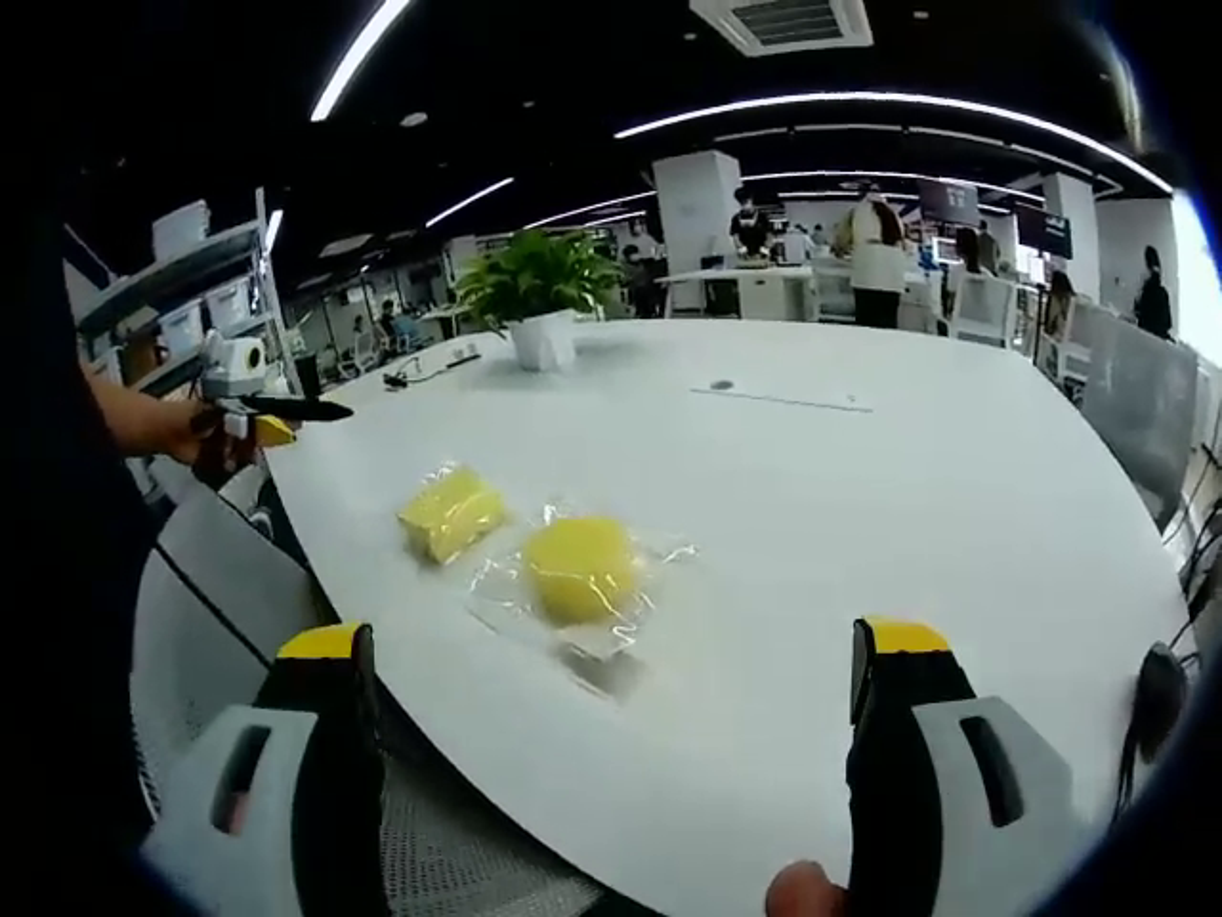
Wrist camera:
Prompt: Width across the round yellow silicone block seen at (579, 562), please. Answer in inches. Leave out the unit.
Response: 2.7

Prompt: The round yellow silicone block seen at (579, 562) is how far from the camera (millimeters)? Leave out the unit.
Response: 261

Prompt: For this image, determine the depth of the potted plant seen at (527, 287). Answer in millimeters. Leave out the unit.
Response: 772

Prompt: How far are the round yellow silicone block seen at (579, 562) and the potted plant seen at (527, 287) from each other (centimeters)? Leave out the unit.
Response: 67.4

